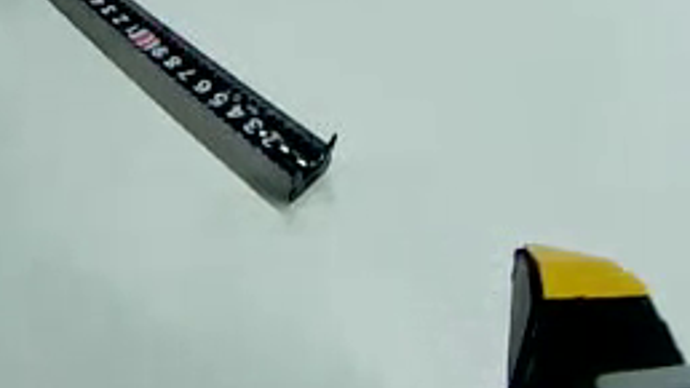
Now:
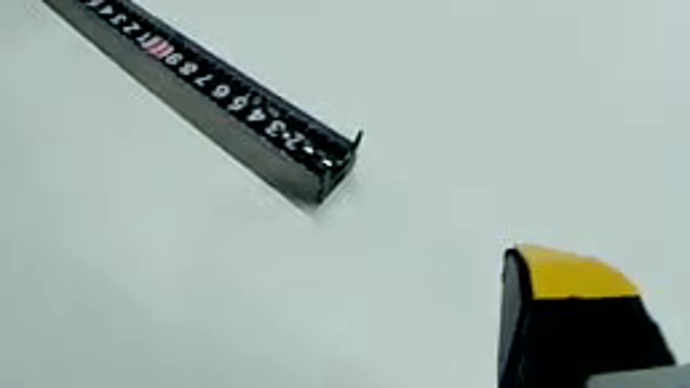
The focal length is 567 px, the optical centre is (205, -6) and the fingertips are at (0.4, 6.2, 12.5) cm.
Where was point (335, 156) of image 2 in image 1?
[309, 157]
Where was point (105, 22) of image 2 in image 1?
[96, 13]
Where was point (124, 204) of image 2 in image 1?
[104, 196]
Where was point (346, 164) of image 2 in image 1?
[320, 165]
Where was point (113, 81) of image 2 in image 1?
[102, 73]
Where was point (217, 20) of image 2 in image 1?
[211, 18]
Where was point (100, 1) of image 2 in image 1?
out of view
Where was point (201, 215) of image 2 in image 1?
[183, 213]
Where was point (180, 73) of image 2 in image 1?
[165, 67]
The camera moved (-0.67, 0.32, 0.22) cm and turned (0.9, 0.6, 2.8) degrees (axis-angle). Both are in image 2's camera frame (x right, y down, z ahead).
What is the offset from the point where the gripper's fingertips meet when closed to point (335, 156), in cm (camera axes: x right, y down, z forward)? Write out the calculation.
Same point in image 1: (309, 157)
Lens distortion: too large to triangulate
Estimated depth ≈ 21.0 cm
Right of the camera ≈ 5.1 cm
Down from the camera ≈ 6.3 cm
Offset = (right, down, depth) - fingertips = (5.1, 6.3, 21.0) - (0.4, 6.2, 12.5) = (4.7, 0.1, 8.5) cm
Would the fingertips close on that exact spot? no
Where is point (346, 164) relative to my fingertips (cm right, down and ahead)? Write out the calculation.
Same point in image 1: (320, 165)
Lens distortion: too large to triangulate
Estimated depth ≈ 20.7 cm
Right of the camera ≈ 5.4 cm
Down from the camera ≈ 6.6 cm
Offset = (right, down, depth) - fingertips = (5.4, 6.6, 20.7) - (0.4, 6.2, 12.5) = (5.0, 0.4, 8.2) cm
Would the fingertips close on that exact spot? no
